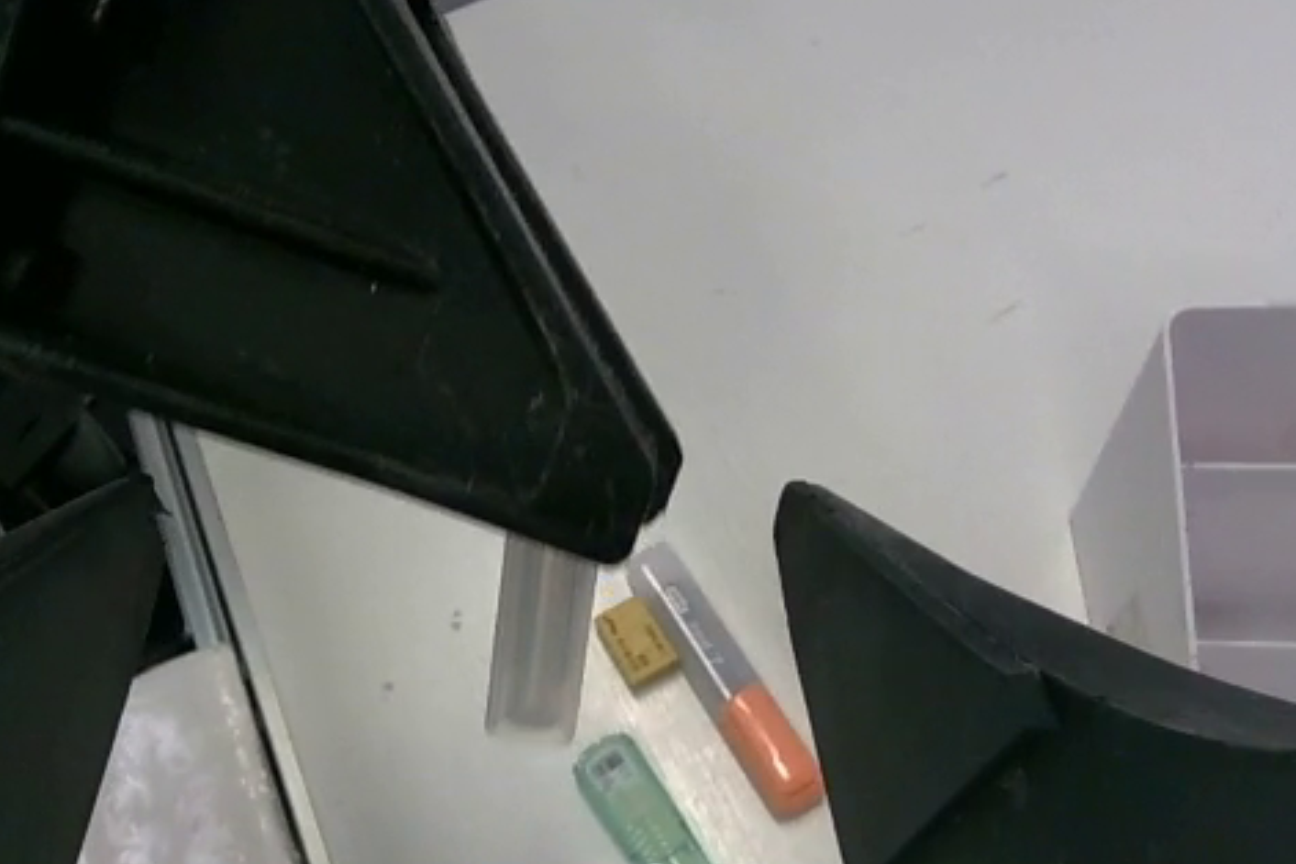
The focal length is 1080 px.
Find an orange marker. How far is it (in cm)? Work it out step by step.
Pixel: (736, 686)
Opposite edges: (647, 551), (807, 811)
Size in pixels = sqrt((807 - 647)^2 + (811 - 551)^2) = 305 px
Physical size: about 11.8 cm
Distance from the camera = focal length * physical size / size in pixels = 1080 * 11.8 / 305 = 41.8 cm
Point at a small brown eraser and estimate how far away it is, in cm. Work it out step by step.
Pixel: (636, 639)
Opposite edges: (614, 607), (658, 680)
Size in pixels = sqrt((658 - 614)^2 + (680 - 607)^2) = 85 px
Physical size: about 3.4 cm
Distance from the camera = focal length * physical size / size in pixels = 1080 * 3.4 / 85 = 43.2 cm
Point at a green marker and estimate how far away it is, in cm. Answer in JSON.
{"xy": [661, 846], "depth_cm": 39.4}
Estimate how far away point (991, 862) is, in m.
0.08
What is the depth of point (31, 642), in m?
0.11
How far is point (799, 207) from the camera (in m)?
0.57
